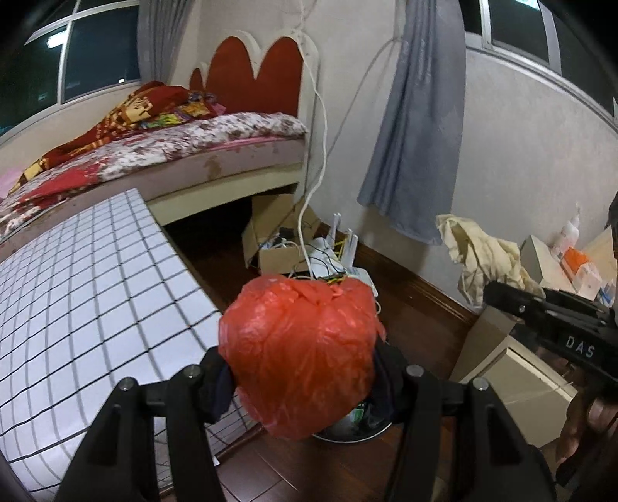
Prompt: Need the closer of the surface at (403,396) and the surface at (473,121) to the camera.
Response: The surface at (403,396) sits closer.

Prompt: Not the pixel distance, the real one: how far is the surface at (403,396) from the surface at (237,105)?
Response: About 1434mm.

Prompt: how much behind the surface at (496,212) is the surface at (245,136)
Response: 195mm.

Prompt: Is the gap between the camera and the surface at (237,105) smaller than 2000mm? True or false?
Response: true

